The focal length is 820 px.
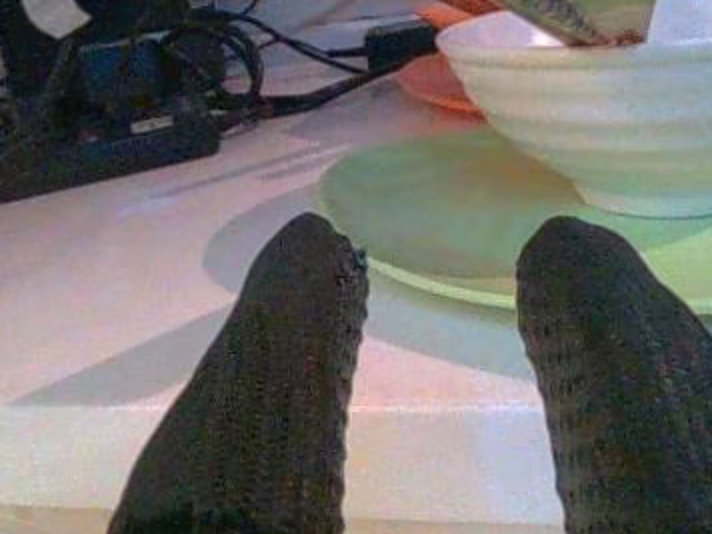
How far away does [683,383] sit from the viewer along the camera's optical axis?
0.069 meters

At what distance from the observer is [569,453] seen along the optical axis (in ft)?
0.257

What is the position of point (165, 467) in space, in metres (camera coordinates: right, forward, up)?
(-0.015, 0.067, -0.016)

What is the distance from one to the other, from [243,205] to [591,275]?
30.6 centimetres

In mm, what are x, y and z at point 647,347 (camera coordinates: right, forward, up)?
(26, 73, -7)

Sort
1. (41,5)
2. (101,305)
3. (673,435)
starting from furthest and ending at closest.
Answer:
1. (41,5)
2. (101,305)
3. (673,435)

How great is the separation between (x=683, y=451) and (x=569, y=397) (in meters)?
0.016

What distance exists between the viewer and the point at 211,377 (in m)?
0.074

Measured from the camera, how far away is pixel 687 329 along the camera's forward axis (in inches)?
2.95

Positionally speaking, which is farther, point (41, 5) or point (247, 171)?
point (41, 5)

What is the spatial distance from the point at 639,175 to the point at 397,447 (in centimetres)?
10.7

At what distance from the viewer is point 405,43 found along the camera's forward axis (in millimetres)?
620

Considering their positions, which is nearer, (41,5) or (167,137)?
(167,137)

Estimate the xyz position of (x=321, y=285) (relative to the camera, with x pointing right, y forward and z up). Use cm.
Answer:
(-0.4, 8.9, -0.2)

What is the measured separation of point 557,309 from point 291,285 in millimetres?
28

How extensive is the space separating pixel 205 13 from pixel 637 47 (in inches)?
20.63

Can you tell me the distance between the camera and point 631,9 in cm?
18.2

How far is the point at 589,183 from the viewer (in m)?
0.255

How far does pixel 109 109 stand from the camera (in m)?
0.465

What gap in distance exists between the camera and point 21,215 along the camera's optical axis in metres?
0.431

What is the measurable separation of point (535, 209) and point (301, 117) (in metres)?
0.284

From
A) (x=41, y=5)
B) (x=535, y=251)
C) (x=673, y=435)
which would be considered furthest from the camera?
(x=41, y=5)

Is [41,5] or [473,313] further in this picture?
[41,5]
